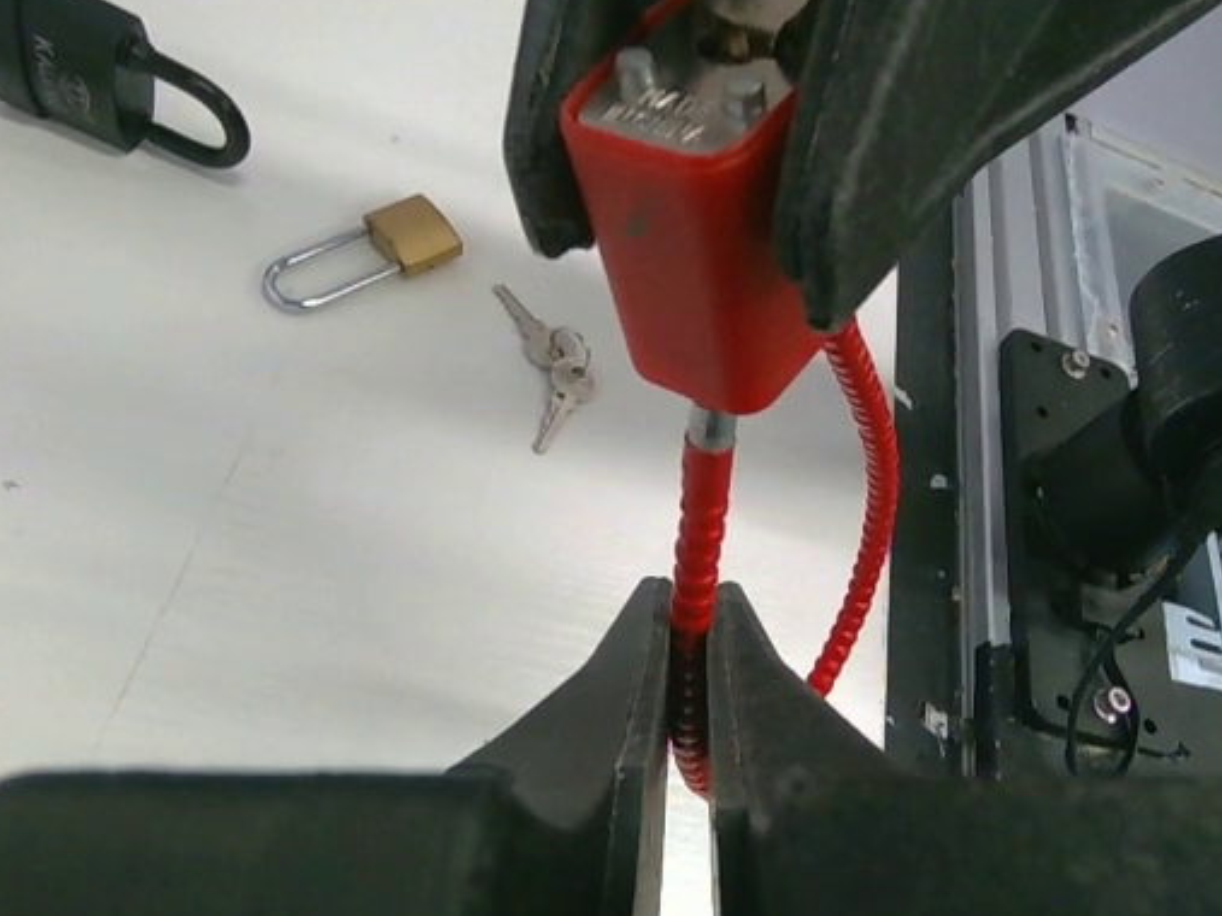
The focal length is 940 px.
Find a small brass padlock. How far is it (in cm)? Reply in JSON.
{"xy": [406, 232], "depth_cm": 36.1}
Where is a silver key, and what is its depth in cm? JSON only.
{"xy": [572, 382], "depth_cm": 36.2}
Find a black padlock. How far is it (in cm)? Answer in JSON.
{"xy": [63, 56], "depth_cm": 31.2}
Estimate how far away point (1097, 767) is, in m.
0.35
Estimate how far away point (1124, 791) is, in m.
0.03
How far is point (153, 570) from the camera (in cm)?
28.1
